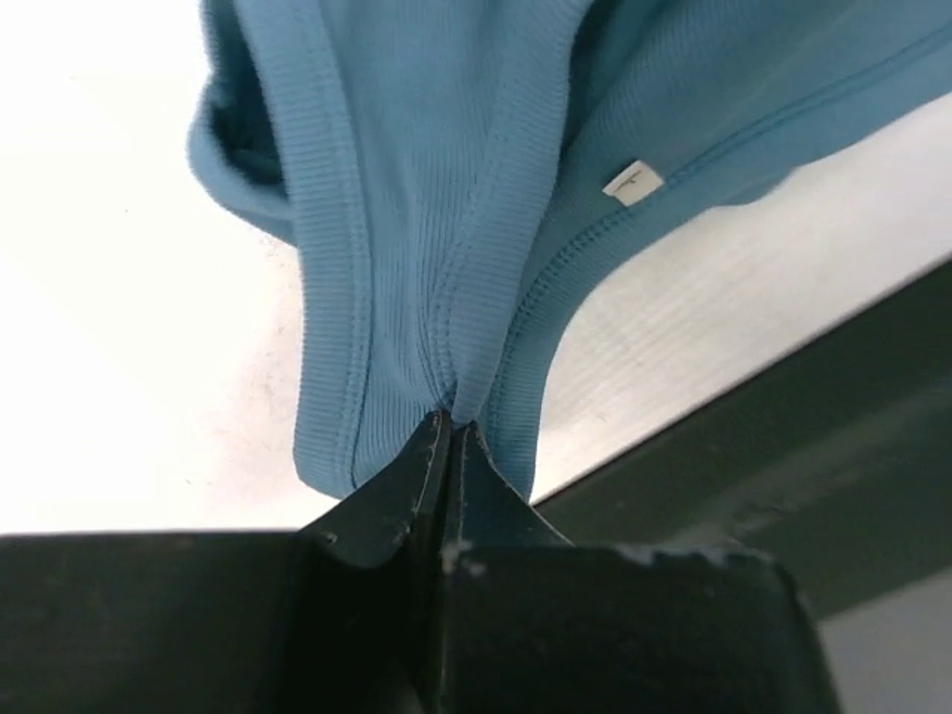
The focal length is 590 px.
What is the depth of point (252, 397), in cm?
23.0
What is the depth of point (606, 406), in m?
0.219
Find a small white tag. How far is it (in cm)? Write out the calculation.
Pixel: (635, 182)
Opposite edges: (615, 198), (653, 169)
Size in the image = √((653 − 615)² + (198 − 169)²) = 48 px
True size ≈ 1.1 cm
Depth = focal length × true size ÷ size in the image = 590 × 1.1 ÷ 48 = 13.5 cm
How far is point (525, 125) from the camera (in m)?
0.133
